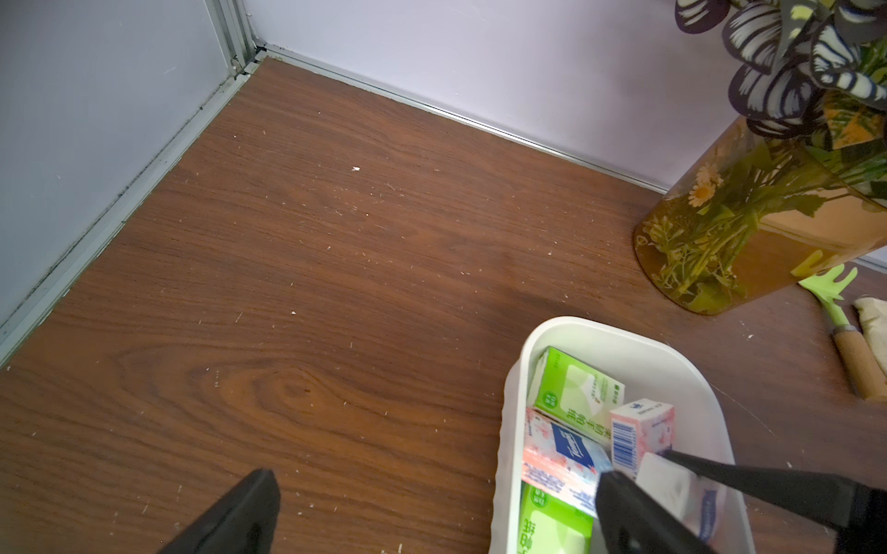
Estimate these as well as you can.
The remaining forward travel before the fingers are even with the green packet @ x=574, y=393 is 135 millimetres.
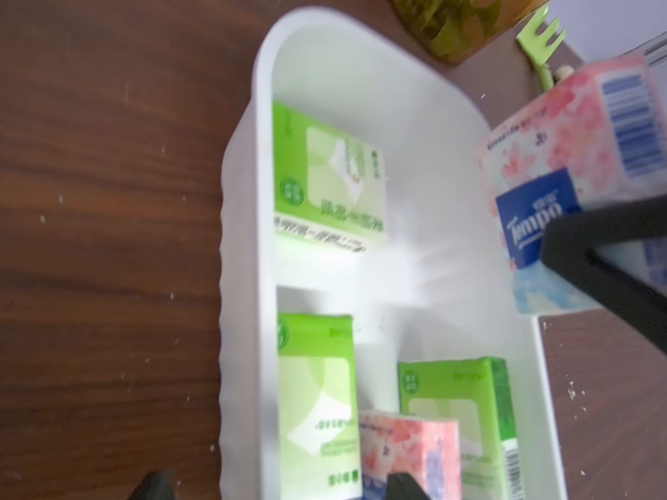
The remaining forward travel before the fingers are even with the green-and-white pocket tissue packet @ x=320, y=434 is 39 millimetres.
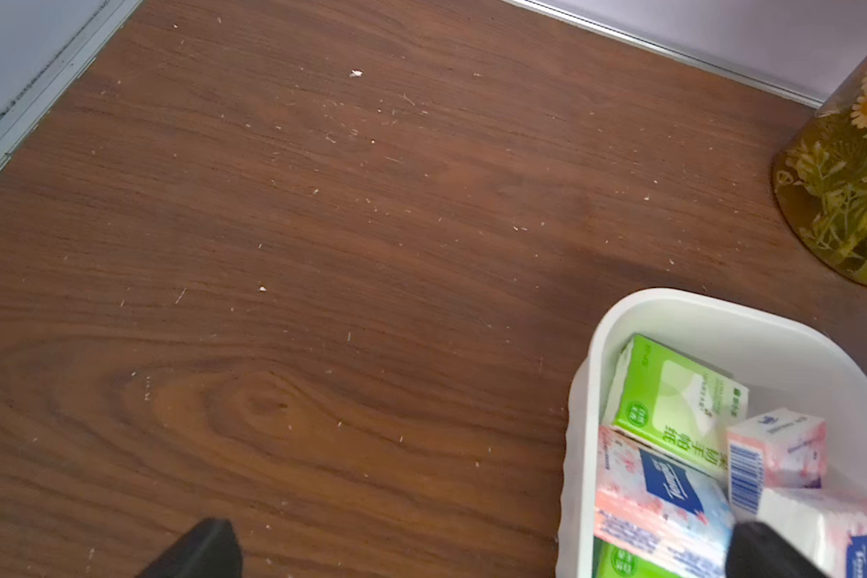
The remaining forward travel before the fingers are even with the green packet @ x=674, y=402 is 139 millimetres.
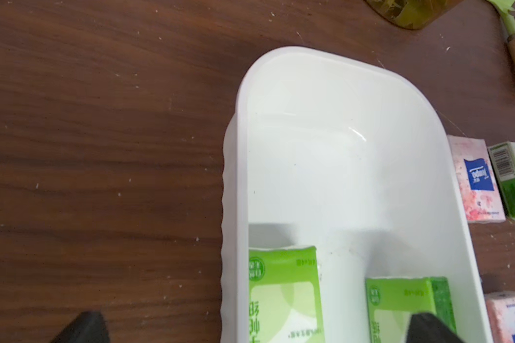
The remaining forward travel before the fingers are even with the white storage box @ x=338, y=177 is 163 millimetres.
